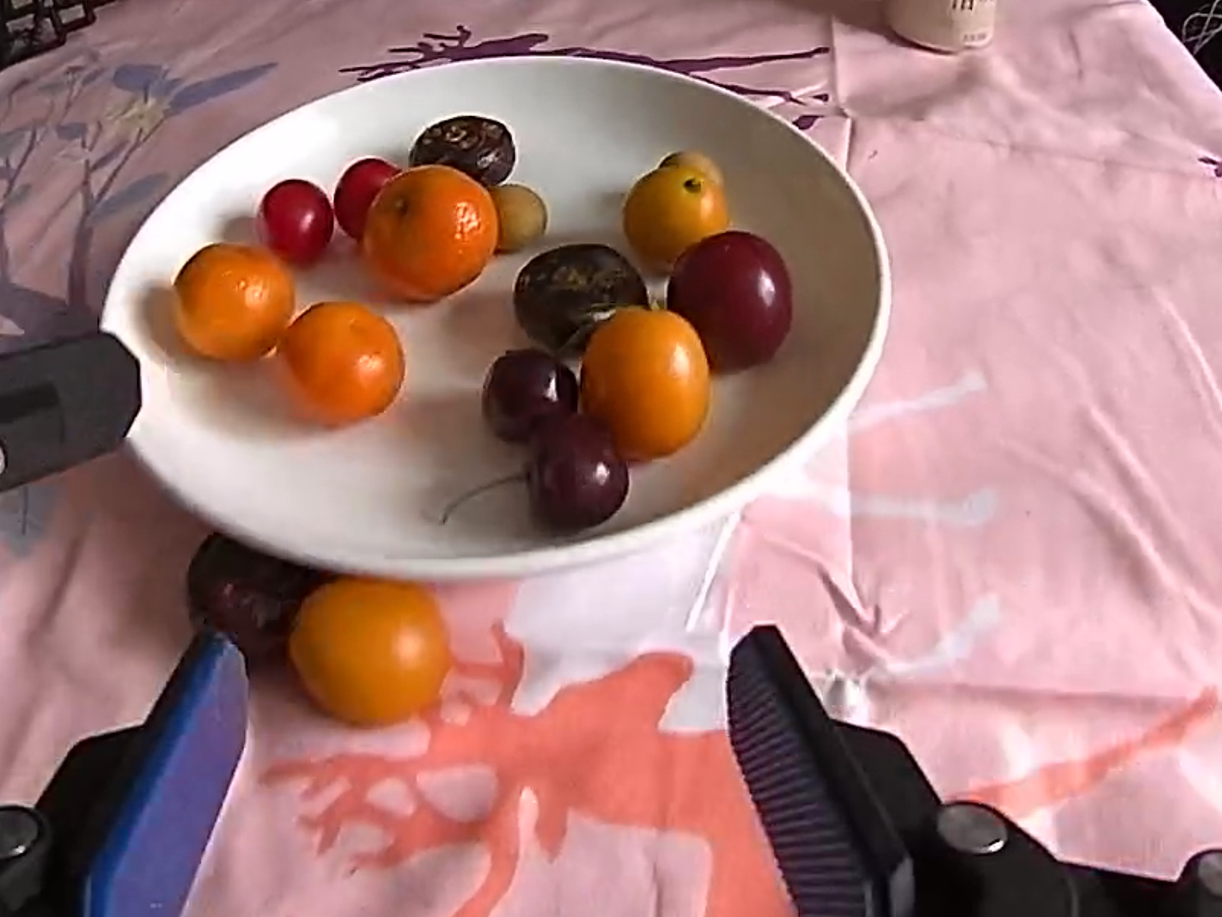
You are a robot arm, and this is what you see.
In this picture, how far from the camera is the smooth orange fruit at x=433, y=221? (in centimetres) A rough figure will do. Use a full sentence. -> The smooth orange fruit at x=433, y=221 sits 30 centimetres from the camera.
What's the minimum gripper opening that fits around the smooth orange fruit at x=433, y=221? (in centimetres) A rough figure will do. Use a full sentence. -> The smooth orange fruit at x=433, y=221 is approximately 4 centimetres in width.
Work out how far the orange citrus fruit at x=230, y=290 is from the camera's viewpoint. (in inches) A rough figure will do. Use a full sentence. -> The camera sees the orange citrus fruit at x=230, y=290 at a depth of 11 inches.
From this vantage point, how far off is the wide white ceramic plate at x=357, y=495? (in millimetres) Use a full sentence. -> Looking through the camera, the wide white ceramic plate at x=357, y=495 is about 263 millimetres away.
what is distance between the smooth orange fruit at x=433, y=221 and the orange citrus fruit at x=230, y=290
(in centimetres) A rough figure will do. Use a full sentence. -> The 3D distance between the smooth orange fruit at x=433, y=221 and the orange citrus fruit at x=230, y=290 comes to 7 centimetres.
